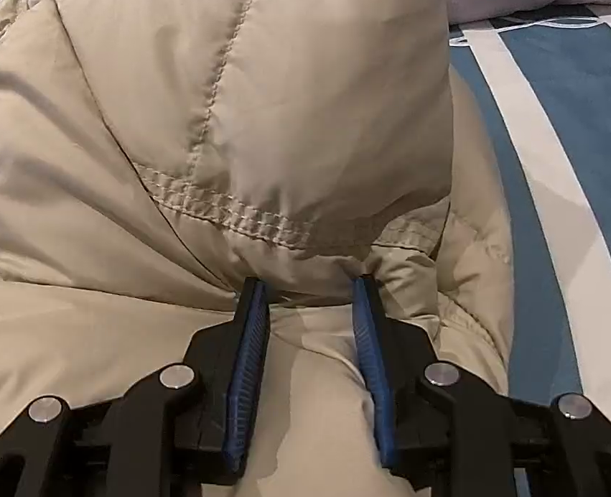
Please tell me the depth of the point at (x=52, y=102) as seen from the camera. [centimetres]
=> about 11.0 cm
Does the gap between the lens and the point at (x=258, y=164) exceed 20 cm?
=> nope
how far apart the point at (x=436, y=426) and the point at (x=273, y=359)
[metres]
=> about 0.046 m
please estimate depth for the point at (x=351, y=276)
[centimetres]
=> about 11.7 cm
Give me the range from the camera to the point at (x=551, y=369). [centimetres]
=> about 14.7 cm
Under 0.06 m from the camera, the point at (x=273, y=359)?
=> nope
